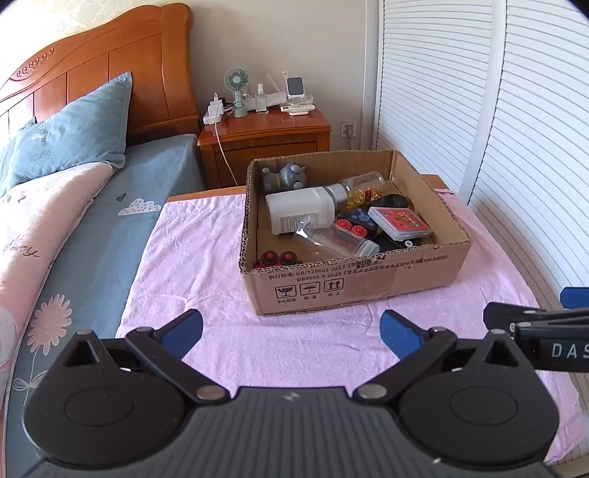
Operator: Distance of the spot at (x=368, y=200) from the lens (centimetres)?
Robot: ~39.6 centimeters
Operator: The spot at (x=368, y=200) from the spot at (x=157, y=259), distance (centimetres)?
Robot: ~32.9 centimeters
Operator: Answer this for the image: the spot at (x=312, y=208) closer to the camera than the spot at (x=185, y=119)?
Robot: yes
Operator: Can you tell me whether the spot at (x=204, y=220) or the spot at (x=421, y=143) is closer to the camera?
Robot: the spot at (x=204, y=220)
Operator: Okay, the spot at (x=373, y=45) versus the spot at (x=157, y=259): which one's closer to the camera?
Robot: the spot at (x=157, y=259)
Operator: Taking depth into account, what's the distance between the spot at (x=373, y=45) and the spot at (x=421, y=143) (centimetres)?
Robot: ~57.8 centimeters
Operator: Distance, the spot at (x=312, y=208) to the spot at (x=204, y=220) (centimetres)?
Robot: ~19.3 centimeters
